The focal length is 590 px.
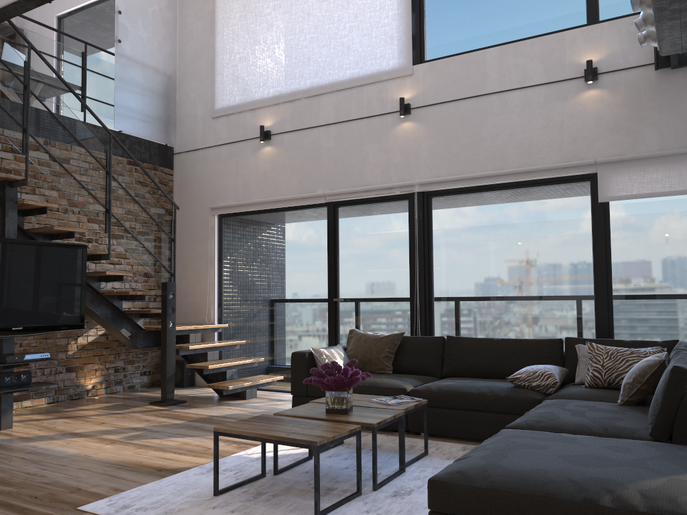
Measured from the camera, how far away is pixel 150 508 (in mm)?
2874

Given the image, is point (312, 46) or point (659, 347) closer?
point (659, 347)

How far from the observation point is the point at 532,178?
5.21m

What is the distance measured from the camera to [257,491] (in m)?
3.12

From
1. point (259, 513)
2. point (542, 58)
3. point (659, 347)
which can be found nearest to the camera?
point (259, 513)

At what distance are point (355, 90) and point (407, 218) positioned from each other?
147cm

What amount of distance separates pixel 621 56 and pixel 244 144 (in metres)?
3.99

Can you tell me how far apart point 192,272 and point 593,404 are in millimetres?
5043

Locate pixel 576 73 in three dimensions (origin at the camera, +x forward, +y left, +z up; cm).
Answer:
(507, -199, 165)

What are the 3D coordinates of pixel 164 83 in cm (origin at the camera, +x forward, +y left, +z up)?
(731, 220, 225)

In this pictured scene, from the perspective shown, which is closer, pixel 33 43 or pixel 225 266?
pixel 33 43

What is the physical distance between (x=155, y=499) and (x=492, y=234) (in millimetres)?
3680

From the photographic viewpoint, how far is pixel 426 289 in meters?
5.73

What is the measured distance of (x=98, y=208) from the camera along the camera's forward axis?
212 inches

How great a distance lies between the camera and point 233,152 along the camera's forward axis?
6983mm

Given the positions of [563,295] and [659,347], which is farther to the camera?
[563,295]

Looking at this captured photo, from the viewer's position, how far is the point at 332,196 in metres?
6.24

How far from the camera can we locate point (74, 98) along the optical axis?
6407 millimetres

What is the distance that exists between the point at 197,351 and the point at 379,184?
2560mm

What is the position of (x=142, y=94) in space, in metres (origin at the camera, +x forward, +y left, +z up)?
(7.01, 2.37, 2.03)

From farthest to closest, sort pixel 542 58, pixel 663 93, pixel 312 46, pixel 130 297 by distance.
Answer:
pixel 312 46, pixel 130 297, pixel 542 58, pixel 663 93

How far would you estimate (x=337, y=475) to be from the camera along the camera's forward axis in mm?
3395

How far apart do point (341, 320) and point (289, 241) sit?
42.5 inches
